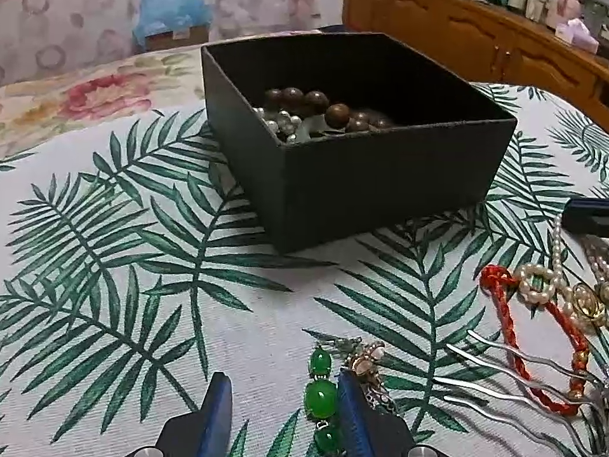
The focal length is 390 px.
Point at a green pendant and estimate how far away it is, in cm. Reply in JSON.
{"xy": [319, 396], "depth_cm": 12.5}
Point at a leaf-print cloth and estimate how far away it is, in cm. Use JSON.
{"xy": [58, 302], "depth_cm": 15.1}
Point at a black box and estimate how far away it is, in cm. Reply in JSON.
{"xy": [319, 190], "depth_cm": 14.6}
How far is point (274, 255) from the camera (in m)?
0.171
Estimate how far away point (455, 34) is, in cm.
126.0
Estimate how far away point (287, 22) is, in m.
1.758
